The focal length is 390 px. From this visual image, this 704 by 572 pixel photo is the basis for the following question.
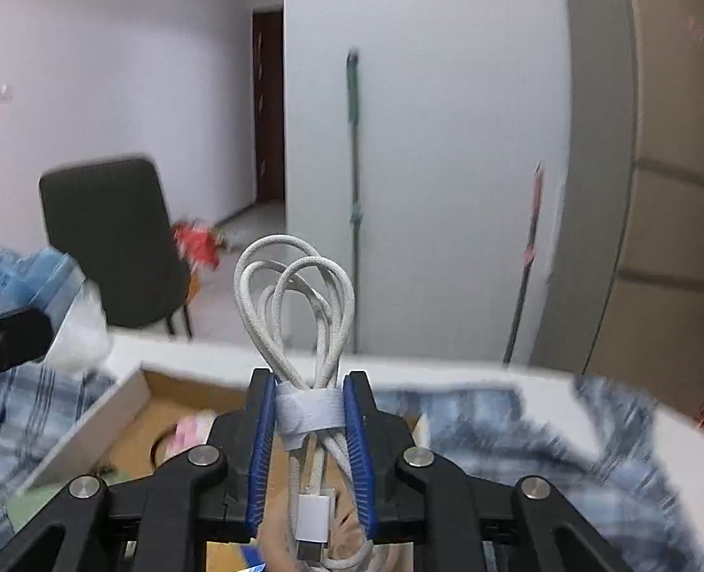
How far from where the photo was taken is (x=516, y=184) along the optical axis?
46.62 inches

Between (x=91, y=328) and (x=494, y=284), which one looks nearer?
(x=91, y=328)

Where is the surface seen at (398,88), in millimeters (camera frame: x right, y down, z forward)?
(164, -624, 1133)

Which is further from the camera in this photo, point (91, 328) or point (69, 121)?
point (69, 121)

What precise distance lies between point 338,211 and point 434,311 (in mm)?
496

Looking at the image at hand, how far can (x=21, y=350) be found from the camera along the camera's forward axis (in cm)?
9.8

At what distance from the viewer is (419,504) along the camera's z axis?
7.2cm

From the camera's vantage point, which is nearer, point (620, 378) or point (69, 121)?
point (620, 378)

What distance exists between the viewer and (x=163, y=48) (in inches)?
84.90

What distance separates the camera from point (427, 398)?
35.5 cm

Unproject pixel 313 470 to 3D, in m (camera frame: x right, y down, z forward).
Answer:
(-0.010, 0.057, 0.111)

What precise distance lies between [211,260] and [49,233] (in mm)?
1589

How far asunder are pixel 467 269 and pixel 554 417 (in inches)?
40.56

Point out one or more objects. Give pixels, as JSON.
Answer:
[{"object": "coiled white cable", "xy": [299, 315]}]

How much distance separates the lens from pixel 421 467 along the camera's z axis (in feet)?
0.258

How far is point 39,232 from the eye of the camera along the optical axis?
145.0 centimetres

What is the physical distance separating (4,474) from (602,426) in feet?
1.726

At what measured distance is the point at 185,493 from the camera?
64 mm
